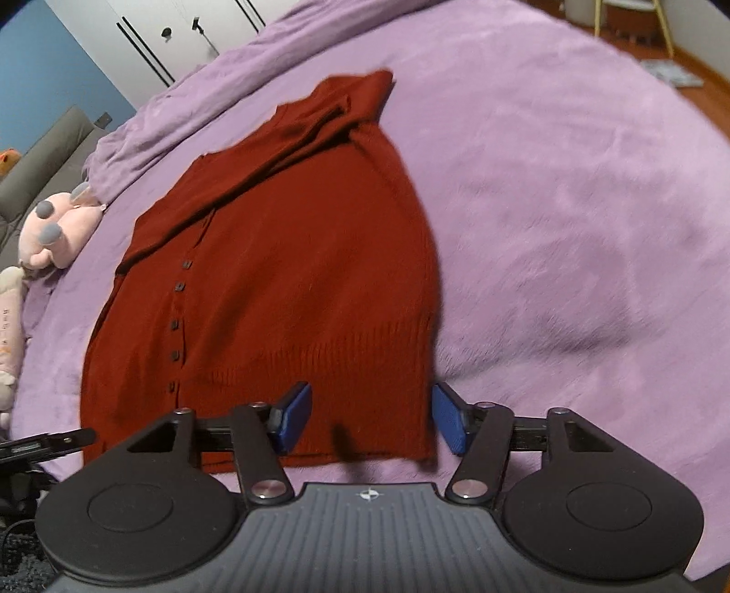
(1) Next, the distance between the spot at pixel [291, 244] and the spot at pixel [329, 82]. (Unit: centimetres)
Solution: Estimated: 32.2 cm.
(2) Given 40 cm, is the spot at pixel [291, 244] nearer the camera than that? Write 1 for yes and 0 for no.
Solution: 1
(3) Measure how far the spot at pixel [196, 183] and the spot at pixel [299, 204] are from each other. (Unit: centimetres)
Solution: Around 26.8 cm, point to point.
(4) Give the depth of the spot at pixel [229, 470] relative to the camera. (Unit: centimetres)
Solution: Roughly 20.6 cm from the viewpoint.
(5) depth from camera for the spot at pixel [597, 112]
(Unit: centimetres)
Solution: It's about 19.7 cm away.
(6) The spot at pixel [299, 204] — depth? (Unit: centimetres)
Solution: The camera is 27.9 cm from the spot at pixel [299, 204].
(7) How far are the spot at pixel [229, 470] and the spot at pixel [597, 112] from each other? (Unit: centimetres)
Solution: They're about 39.5 cm apart.
